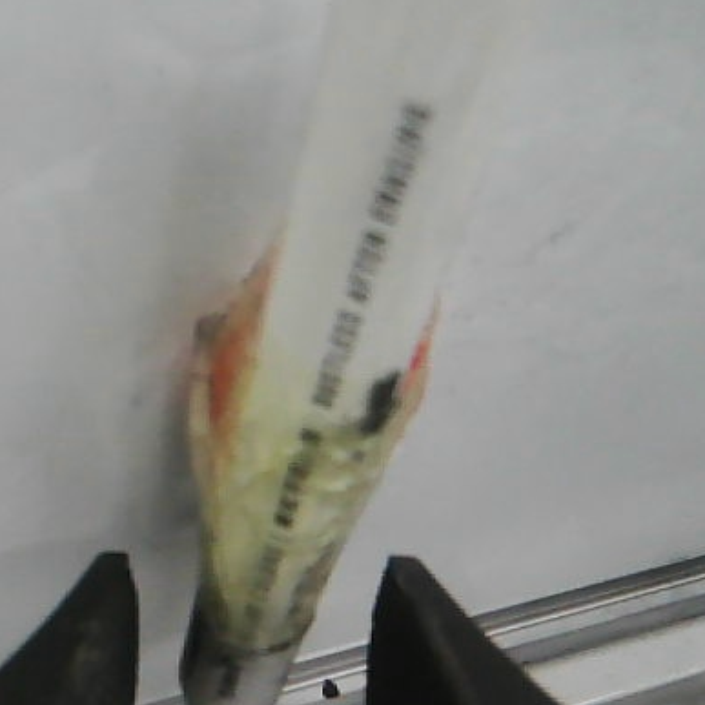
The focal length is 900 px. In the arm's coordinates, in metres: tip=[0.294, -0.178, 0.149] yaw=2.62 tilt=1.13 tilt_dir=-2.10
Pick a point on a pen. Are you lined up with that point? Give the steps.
Pen: at (359, 326)
Going straight down, the gripper lands at: (256, 618)
Offset right in the picture ≈ 0.006 m
Offset up in the picture ≈ -0.002 m
Picture right, in the arm's axes = (cos(yaw), sin(yaw)) = (cos(2.62), sin(2.62)) = (-0.867, 0.498)
Picture up, in the arm's axes = (-sin(yaw), cos(yaw)) = (-0.498, -0.867)
Move = offset right × picture right + offset up × picture up = 0.006 × (-0.867, 0.498) + (-0.002) × (-0.498, -0.867) = (-0.004, 0.005) m
New position = tip + move = (0.294, -0.178) + (-0.004, 0.005) = (0.290, -0.173) m
Distance to move = √((-0.004)² + 0.005²) = 0.006 m
Lined up (within 0.02 m)? 0.006 < 0.02, so yes
